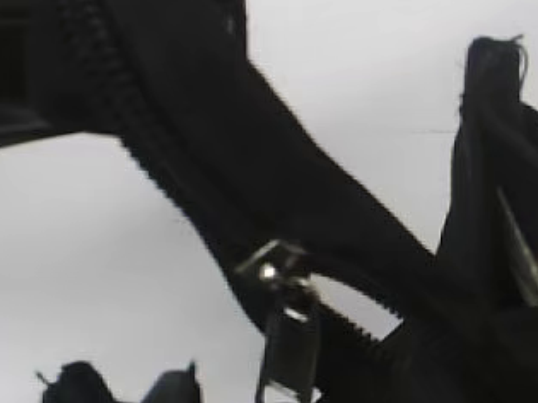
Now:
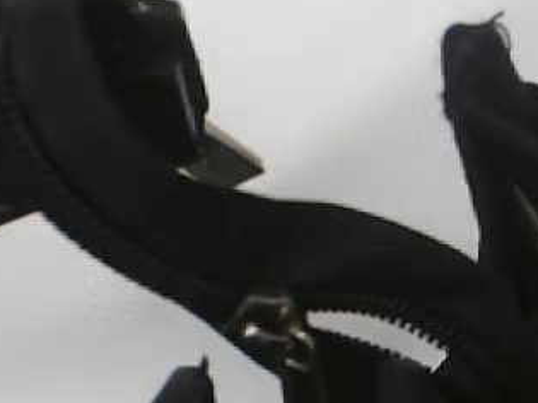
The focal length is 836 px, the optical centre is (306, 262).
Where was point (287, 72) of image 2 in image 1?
[264, 46]
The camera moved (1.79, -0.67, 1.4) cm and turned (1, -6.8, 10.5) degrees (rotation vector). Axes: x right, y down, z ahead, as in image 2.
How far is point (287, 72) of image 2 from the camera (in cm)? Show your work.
In image 1: (264, 46)
Lens distortion: small
Corrected for the turn = (264, 46) rotated by (-1, 6.8, -10.5) degrees = (326, 64)
Disparity in x = 326 − 287 = 39 px
Pixels from centre = 326 − 306 = 20 px
Depth = (focal length × move right − pixels from centre × move ahead) / disparity = (836 × 1.79 − 20 × 1.4) / 39 = (1496.44 − 28) / 39 = 1468.44 / 39 = 37.7 cm
